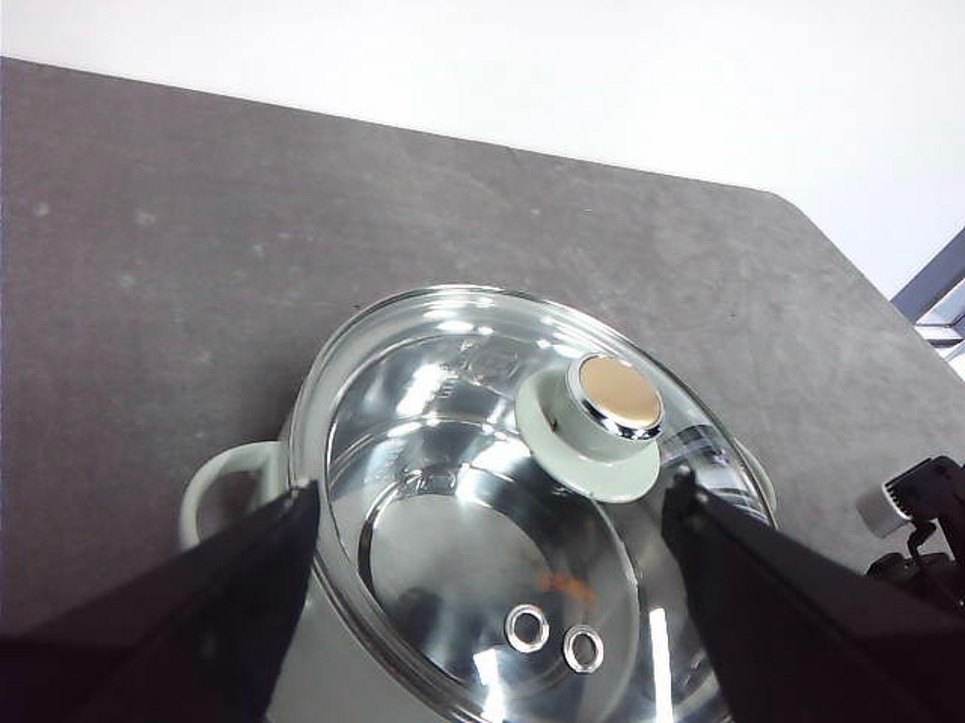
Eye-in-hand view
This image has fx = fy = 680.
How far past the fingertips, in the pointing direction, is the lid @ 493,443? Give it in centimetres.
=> 24.5 cm ahead.
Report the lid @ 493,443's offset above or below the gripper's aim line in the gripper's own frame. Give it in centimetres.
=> The gripper should go 11.4 cm down.
